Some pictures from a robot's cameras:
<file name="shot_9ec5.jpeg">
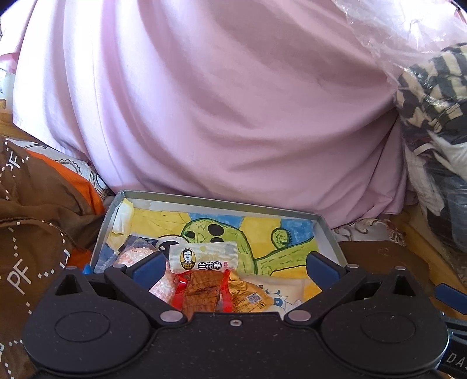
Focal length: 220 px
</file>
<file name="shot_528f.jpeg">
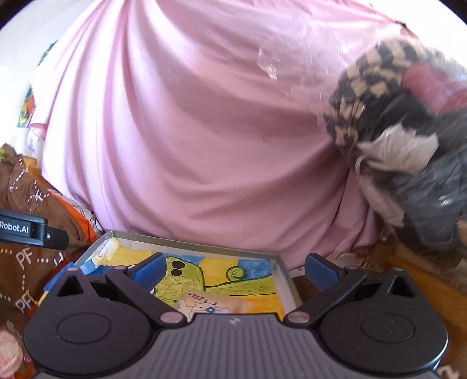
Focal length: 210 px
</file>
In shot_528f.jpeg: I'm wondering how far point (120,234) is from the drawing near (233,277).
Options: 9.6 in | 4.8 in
9.6 in

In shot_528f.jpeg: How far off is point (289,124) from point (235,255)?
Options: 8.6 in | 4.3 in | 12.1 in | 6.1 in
12.1 in

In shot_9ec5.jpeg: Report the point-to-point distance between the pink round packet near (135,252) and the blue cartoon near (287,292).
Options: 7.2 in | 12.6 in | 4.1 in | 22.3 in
7.2 in

